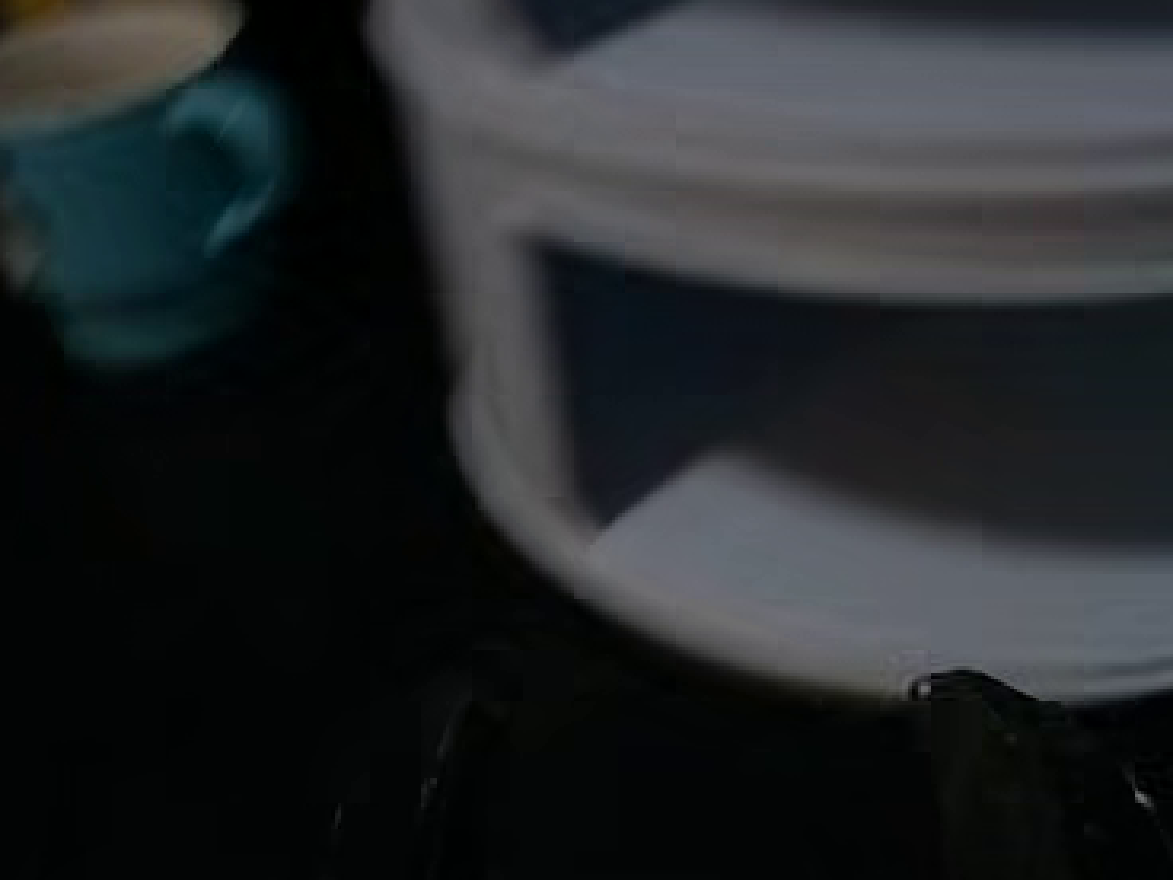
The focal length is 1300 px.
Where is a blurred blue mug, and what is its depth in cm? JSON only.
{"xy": [125, 151], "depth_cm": 34.9}
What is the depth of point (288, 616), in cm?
29.8
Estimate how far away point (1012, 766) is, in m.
0.090
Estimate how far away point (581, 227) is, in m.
0.212
